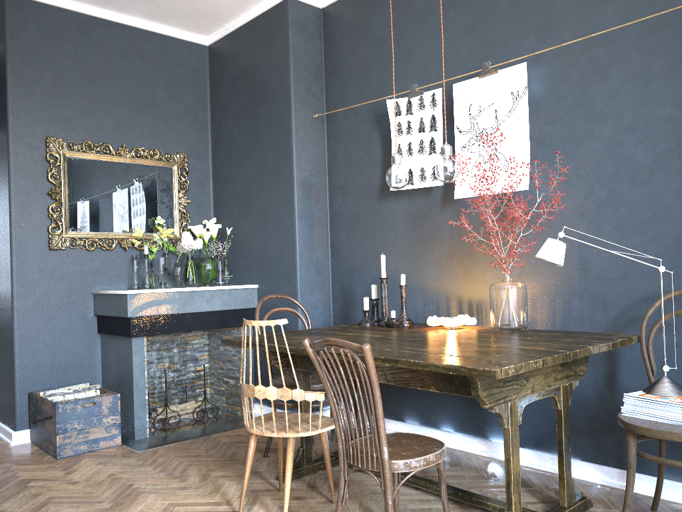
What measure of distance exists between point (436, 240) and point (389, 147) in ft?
2.35

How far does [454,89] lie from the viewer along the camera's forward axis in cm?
330

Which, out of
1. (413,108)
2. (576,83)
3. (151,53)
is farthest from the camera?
(151,53)

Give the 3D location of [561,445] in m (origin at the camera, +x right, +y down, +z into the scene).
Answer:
(0.90, 0.73, 2.42)

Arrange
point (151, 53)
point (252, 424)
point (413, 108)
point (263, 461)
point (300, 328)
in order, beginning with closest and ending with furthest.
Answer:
point (252, 424) < point (263, 461) < point (413, 108) < point (300, 328) < point (151, 53)

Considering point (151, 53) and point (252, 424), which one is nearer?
point (252, 424)

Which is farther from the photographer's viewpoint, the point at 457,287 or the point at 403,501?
the point at 457,287

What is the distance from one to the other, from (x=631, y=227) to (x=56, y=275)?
354 cm

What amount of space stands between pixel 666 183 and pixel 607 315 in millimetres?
649

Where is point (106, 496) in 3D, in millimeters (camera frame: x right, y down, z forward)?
(-1129, 1110, 2841)

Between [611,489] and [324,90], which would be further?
[324,90]

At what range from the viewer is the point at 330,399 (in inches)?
82.3

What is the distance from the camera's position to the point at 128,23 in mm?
4417

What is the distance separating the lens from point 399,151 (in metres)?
3.60

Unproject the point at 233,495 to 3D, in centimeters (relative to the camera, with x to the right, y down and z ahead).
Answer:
(-51, 109, 279)

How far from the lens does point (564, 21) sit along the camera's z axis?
2916 millimetres

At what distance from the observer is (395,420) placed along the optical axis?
380 cm

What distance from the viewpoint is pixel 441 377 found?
88.9 inches

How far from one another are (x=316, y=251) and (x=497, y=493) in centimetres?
205

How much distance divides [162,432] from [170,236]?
1.45 metres

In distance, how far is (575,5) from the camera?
2.87m

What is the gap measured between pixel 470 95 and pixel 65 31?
2870 millimetres

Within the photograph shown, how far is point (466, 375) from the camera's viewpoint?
73.6 inches
